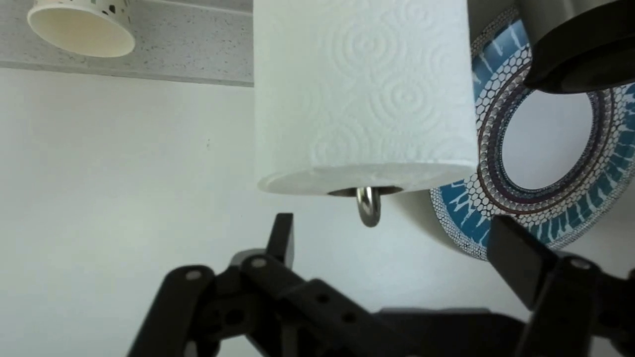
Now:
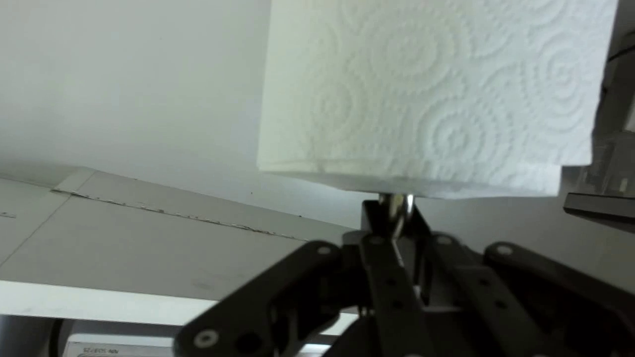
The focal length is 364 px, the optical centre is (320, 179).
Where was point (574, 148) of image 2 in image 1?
moved
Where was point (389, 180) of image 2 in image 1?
moved
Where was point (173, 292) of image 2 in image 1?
out of view
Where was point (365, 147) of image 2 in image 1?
moved
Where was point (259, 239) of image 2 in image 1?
out of view
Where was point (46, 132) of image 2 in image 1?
out of view
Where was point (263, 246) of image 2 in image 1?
out of view
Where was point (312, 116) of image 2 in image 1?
moved
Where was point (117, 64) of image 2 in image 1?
[209, 258]
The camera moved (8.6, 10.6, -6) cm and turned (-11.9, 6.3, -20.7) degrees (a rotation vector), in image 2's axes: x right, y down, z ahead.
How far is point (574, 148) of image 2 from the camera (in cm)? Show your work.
In image 1: it moved, so can't triangulate
Estimated depth ~ 10.2 cm
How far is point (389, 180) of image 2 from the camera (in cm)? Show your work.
In image 1: it moved, so can't triangulate
Estimated depth ~ 10.1 cm
